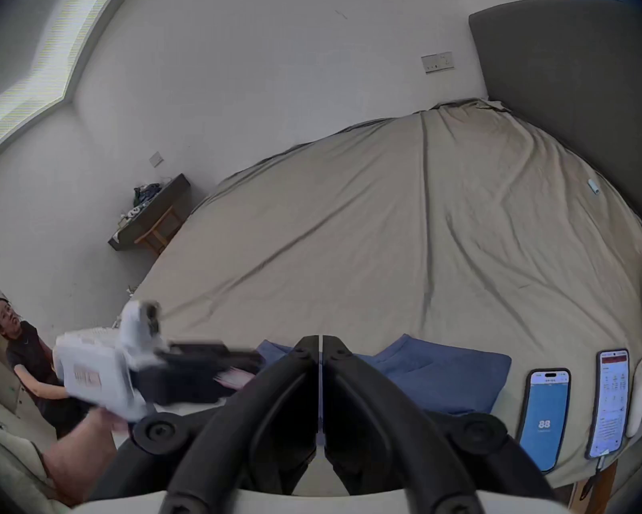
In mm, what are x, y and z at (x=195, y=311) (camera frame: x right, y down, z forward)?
(-376, 168, 606)

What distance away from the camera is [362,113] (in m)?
1.122

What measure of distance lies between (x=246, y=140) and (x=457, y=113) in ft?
4.233

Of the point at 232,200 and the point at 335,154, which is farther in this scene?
the point at 232,200

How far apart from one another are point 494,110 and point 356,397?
4.230 feet

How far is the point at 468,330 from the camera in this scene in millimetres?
292

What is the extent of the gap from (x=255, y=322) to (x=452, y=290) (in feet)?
1.345

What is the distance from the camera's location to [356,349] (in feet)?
1.175

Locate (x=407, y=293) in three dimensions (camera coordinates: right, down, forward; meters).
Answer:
(0.154, 0.066, 0.387)

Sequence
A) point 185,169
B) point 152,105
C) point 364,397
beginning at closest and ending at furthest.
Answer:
point 364,397 → point 152,105 → point 185,169

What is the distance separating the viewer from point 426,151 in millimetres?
687

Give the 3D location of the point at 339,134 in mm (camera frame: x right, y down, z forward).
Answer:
(109, -714, 1206)

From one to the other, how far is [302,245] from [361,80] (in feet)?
3.365

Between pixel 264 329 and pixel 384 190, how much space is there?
0.493 meters

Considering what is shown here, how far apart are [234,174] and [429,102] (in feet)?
4.565

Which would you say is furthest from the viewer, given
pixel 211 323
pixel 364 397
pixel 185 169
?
pixel 185 169

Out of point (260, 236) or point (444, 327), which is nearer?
point (444, 327)

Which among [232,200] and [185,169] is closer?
[232,200]

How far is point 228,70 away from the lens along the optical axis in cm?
98.4

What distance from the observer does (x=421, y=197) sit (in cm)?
53.8

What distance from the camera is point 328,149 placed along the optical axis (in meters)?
1.080

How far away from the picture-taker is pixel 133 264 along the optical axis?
75.01 inches

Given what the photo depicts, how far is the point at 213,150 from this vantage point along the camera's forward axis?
1.431 metres
